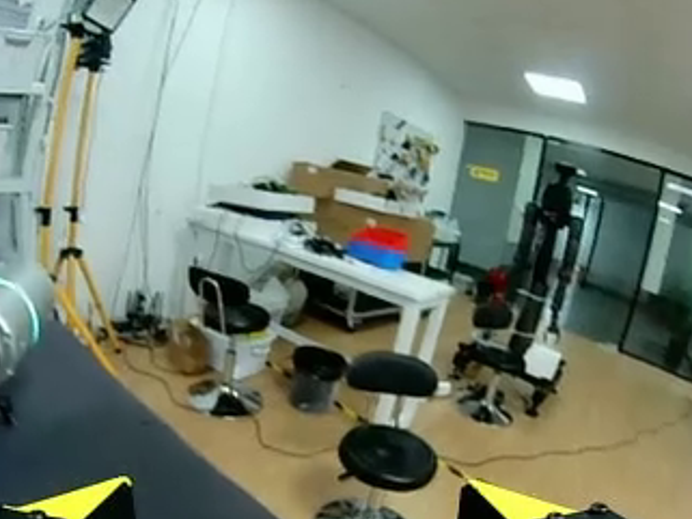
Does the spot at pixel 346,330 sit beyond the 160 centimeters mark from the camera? Yes
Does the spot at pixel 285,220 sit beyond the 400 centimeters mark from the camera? No
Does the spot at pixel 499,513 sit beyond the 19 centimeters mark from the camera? No
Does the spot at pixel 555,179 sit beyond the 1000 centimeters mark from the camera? No
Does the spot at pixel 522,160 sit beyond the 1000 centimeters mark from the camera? No
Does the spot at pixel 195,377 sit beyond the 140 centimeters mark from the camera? Yes
